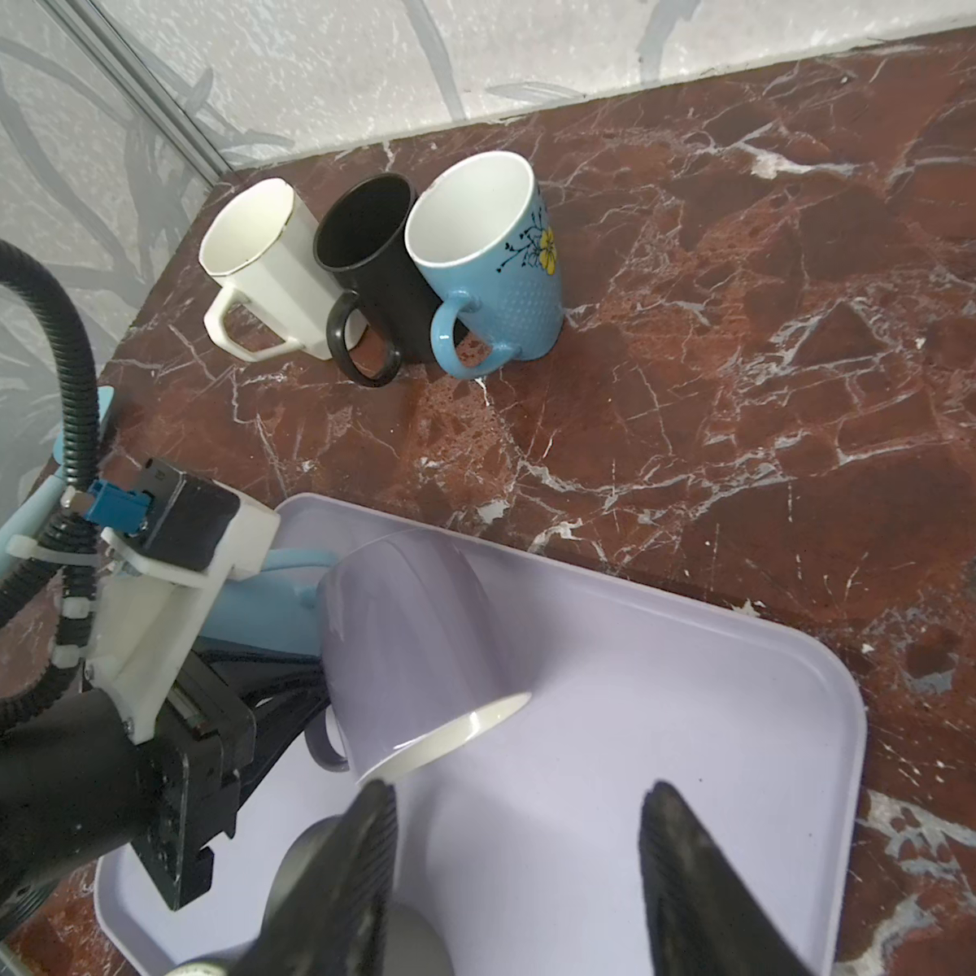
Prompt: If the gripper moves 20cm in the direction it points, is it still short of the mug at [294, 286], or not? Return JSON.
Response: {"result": true}

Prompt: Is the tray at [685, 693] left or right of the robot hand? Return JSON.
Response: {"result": "right"}

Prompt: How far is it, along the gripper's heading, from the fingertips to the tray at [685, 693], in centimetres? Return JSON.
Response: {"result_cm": 13.4}

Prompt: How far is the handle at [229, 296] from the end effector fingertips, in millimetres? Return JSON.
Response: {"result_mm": 398}

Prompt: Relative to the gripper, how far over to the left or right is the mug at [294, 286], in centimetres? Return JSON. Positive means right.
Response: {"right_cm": -15.2}

